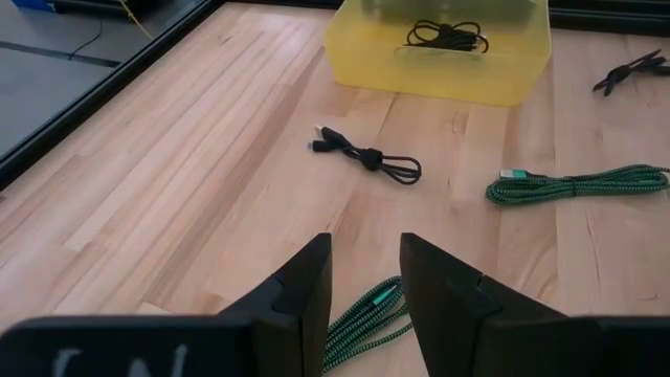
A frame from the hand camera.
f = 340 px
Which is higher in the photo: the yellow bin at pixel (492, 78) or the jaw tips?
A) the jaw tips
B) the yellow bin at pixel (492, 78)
B
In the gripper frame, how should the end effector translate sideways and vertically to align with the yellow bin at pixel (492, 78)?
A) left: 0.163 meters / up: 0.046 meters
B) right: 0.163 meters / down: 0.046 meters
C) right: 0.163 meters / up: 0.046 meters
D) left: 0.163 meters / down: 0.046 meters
C
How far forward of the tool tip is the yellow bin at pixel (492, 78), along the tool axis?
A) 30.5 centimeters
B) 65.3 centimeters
A
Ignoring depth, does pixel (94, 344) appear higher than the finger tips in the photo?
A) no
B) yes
A
